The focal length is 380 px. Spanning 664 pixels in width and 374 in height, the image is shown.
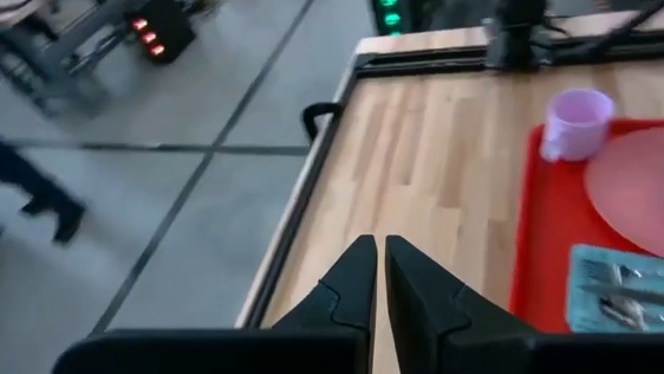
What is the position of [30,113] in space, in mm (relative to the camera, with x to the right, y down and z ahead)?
(-2672, -654, 3493)

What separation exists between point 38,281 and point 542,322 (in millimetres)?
2486

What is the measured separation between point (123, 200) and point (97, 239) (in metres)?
0.274

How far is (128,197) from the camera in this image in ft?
7.730

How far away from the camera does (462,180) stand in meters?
0.658

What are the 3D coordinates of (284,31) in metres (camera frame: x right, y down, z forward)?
(-0.393, -1.290, 3.201)

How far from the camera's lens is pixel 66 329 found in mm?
1835

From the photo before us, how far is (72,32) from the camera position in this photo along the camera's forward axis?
2961 mm

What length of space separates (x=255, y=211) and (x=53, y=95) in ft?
7.442

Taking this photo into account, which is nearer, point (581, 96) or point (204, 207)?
point (581, 96)

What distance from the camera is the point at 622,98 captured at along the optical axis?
666 millimetres

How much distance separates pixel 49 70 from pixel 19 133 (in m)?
0.815

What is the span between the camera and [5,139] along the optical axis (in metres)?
3.306

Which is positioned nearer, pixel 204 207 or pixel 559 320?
pixel 559 320

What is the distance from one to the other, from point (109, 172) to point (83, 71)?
108.9 centimetres

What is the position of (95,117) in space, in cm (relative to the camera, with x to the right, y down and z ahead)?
(-188.7, -55.1, 312.7)

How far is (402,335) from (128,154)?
293.8cm

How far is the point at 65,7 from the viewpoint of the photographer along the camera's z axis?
9.880ft

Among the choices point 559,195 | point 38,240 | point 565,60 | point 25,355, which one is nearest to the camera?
point 559,195

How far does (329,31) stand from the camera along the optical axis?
297.2 centimetres

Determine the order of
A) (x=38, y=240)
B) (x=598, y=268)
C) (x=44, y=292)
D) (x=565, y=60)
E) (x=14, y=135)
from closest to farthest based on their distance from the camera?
1. (x=598, y=268)
2. (x=565, y=60)
3. (x=44, y=292)
4. (x=38, y=240)
5. (x=14, y=135)

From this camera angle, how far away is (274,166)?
214.3cm

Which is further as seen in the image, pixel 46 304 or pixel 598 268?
pixel 46 304
